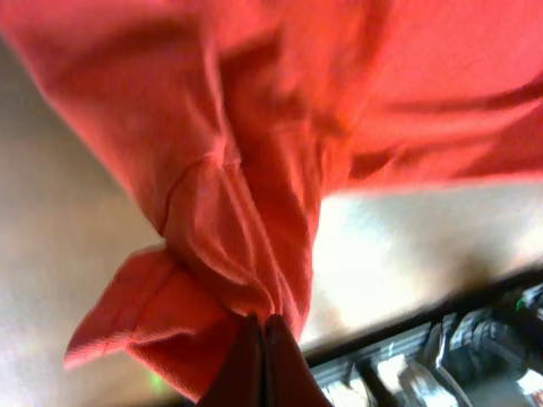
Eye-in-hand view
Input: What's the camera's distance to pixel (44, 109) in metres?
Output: 0.181 m
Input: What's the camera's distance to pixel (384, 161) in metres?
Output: 0.296 m
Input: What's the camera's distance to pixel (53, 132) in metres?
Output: 0.189 m
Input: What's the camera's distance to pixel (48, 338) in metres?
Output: 0.263 m
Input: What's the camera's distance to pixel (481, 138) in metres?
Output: 0.326 m
